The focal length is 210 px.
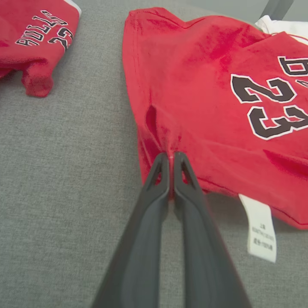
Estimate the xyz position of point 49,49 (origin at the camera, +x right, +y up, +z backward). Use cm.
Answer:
(-9.4, 9.5, -18.6)

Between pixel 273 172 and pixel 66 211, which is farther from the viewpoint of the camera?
pixel 273 172

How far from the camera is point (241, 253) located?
0.542 feet

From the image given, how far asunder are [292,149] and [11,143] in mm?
261

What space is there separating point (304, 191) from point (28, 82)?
0.884 feet

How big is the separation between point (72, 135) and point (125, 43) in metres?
0.125

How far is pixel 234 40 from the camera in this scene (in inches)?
10.41

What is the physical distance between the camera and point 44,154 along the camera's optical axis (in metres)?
0.172

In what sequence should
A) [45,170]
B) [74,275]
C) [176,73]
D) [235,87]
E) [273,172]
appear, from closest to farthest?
[74,275], [45,170], [273,172], [176,73], [235,87]

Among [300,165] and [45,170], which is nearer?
[45,170]

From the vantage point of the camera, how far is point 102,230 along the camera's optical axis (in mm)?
157

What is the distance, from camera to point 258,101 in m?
0.235

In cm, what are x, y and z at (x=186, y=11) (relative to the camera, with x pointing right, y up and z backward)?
(5.4, 23.9, -33.6)

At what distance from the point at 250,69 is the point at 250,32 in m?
0.059

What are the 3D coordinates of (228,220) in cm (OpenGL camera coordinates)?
(6.2, -5.5, -17.2)

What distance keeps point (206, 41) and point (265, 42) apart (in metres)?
0.093

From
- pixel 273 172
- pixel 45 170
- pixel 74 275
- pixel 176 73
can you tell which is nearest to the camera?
pixel 74 275

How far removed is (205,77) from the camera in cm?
23.6

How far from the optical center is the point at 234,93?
0.236 meters

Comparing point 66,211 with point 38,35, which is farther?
point 38,35

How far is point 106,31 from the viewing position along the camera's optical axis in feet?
0.851

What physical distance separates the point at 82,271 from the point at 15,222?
0.058 metres

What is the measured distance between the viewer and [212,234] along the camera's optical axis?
64mm
